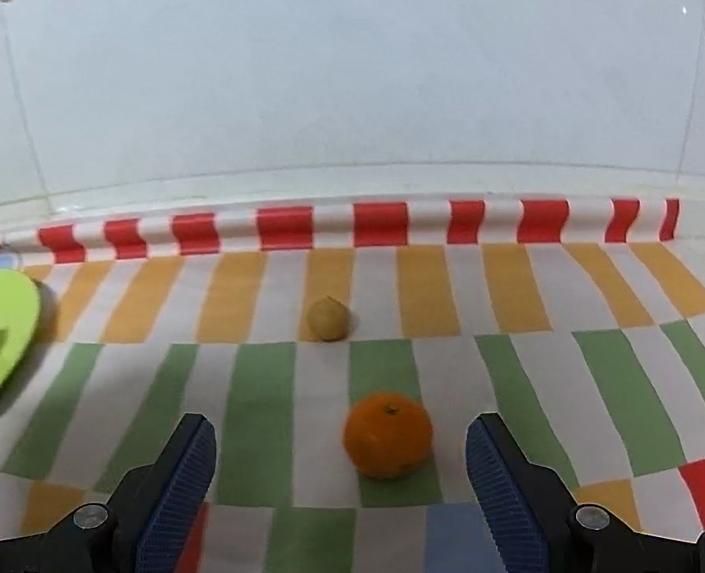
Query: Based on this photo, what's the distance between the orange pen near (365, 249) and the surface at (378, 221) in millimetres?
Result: I can't tell, because I don't see any orange pen.
Query: Does the photo show a small yellow-brown fruit? (Y/N)
Result: Y.
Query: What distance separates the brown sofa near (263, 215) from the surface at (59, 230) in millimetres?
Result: I can't find the brown sofa in this picture.
